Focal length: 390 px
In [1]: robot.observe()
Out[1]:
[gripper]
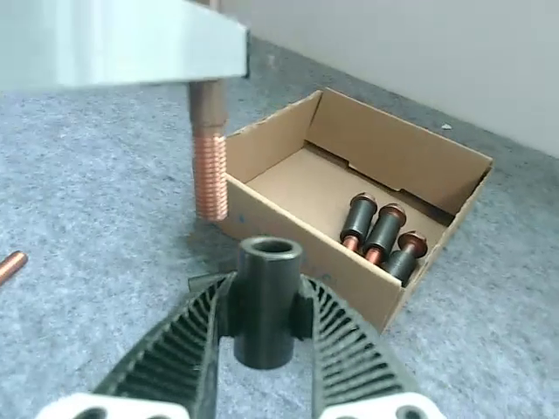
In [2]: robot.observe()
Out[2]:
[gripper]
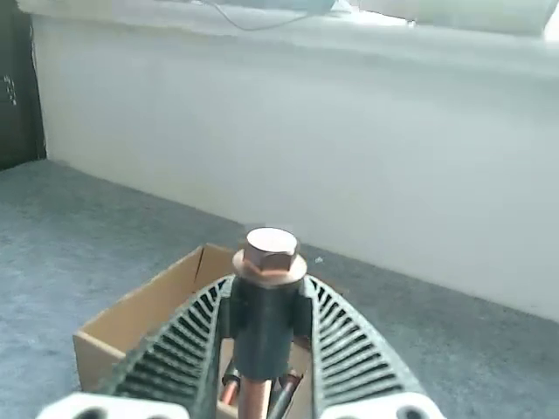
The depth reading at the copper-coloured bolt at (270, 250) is 10.7 cm.
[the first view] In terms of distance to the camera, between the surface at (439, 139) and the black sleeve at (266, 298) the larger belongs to the surface at (439, 139).
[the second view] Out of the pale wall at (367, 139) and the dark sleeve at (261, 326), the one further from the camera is the pale wall.
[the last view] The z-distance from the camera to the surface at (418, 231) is 46.5 cm.
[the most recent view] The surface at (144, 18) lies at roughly 50.8 cm from the camera.
